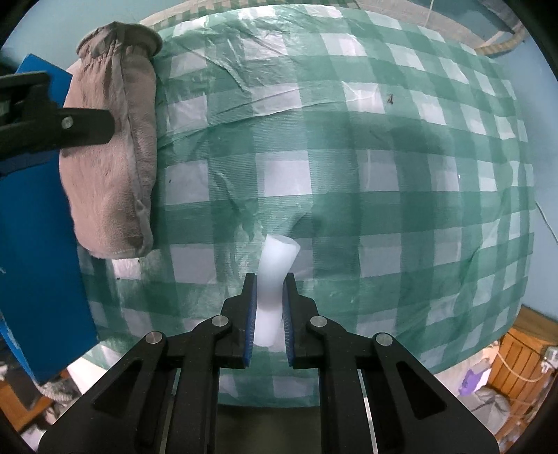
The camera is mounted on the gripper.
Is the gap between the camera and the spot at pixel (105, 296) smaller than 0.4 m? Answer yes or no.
yes

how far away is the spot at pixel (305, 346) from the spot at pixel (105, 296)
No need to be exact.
about 0.20 m

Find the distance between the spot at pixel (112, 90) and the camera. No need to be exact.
about 0.10 m

